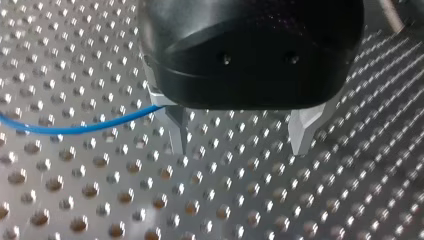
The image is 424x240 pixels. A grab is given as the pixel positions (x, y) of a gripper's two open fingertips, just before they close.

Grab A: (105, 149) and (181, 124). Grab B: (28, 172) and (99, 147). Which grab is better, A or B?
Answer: A

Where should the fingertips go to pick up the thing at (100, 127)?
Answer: [[32, 103], [166, 150]]

